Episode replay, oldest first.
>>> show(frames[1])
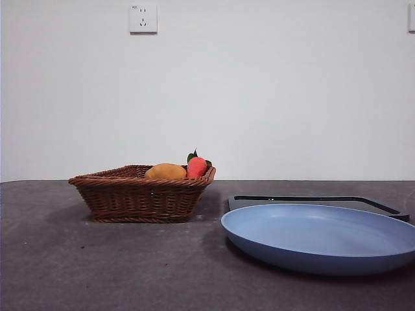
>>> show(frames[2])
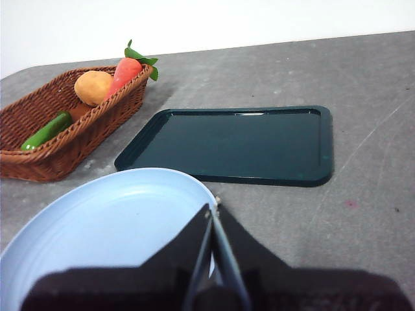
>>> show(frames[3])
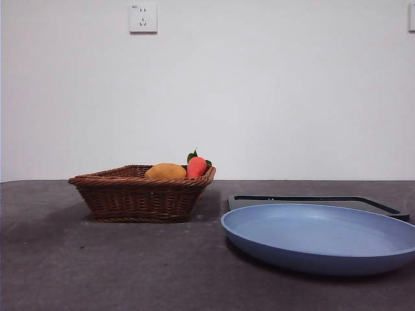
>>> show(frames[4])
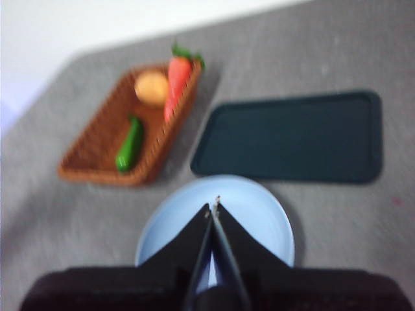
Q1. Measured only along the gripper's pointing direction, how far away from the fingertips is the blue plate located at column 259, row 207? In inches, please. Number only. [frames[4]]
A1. 8.9

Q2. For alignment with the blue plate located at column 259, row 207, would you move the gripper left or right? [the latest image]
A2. right

